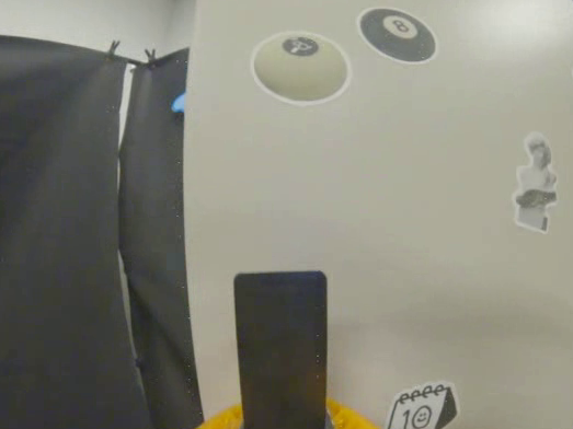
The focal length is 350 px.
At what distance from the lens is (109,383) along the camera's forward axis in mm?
919

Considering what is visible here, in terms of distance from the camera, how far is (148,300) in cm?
102.8

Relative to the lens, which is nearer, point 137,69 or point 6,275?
point 6,275

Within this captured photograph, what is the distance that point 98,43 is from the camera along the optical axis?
4.351ft

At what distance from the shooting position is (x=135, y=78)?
44.54 inches

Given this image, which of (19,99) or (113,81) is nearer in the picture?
(19,99)

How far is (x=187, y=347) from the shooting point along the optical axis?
0.98 m

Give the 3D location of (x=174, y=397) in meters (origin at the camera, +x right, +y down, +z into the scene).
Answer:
(-0.376, 0.684, 0.974)

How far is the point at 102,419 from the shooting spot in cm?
84.9

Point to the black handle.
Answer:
(281, 382)

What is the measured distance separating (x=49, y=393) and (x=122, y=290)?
471 mm

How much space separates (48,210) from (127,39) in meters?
1.20

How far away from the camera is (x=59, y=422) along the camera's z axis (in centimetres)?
72.9

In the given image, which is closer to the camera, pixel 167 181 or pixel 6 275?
pixel 6 275

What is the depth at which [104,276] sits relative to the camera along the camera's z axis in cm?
100.5

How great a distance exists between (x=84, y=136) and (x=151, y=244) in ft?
1.57

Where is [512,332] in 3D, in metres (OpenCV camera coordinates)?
(0.134, 0.073, 0.165)

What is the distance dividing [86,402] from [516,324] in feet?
3.88
